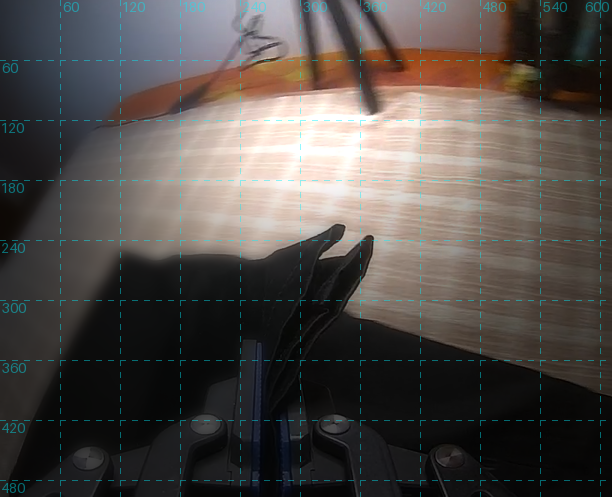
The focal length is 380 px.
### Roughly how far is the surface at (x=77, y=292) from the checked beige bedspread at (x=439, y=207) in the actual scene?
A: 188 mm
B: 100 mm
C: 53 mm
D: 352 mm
D

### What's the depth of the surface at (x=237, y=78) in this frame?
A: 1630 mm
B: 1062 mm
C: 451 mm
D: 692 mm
C

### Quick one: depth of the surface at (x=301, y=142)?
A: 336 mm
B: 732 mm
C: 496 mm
A

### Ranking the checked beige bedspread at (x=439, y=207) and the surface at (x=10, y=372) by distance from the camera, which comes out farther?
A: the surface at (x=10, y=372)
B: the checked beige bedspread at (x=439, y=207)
A

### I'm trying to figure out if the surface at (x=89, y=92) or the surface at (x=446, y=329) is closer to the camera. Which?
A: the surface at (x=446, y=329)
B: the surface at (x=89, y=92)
A

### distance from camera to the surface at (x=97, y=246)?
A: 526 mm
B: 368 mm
B

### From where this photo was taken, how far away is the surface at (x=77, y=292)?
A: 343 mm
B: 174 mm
A

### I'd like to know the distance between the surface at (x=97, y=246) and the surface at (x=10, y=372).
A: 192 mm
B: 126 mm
A

